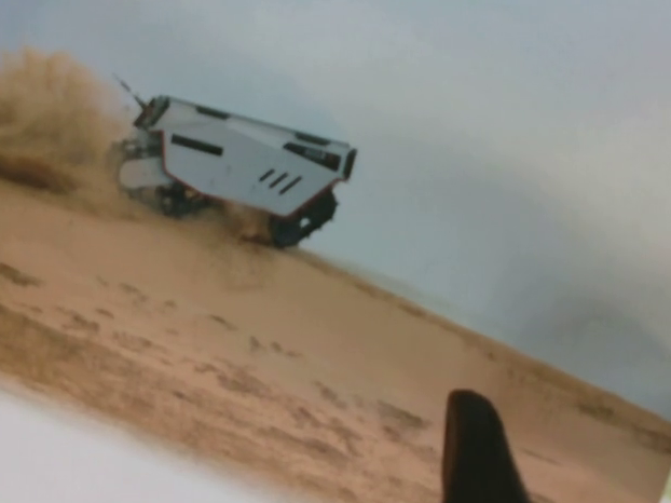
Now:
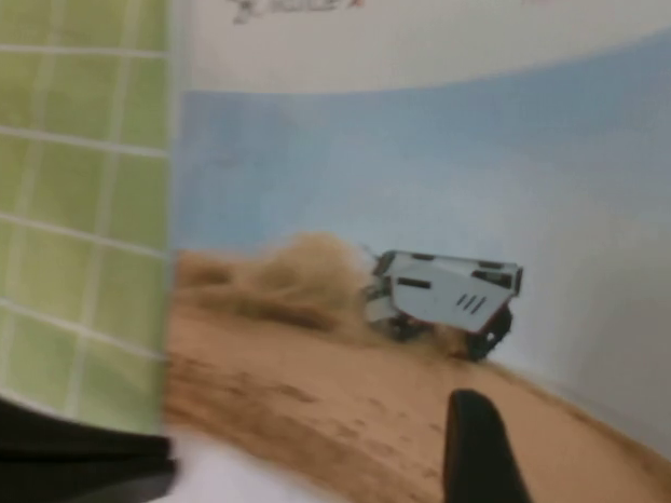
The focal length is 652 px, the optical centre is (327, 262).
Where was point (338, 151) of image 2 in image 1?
out of view
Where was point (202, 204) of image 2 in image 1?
out of view
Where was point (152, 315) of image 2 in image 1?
out of view
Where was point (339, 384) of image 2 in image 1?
[86, 262]
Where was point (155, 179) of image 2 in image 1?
out of view
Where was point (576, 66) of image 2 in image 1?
out of view
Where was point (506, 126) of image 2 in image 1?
out of view
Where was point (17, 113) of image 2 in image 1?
out of view
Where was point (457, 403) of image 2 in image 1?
on the gripper
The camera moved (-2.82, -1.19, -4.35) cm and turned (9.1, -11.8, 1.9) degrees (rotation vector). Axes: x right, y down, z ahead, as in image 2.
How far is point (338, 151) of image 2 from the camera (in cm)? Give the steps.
In image 1: out of view, so can't triangulate
Estimated depth ~ 21.8 cm
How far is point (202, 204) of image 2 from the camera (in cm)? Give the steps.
In image 1: out of view, so can't triangulate
Estimated depth ~ 24.2 cm
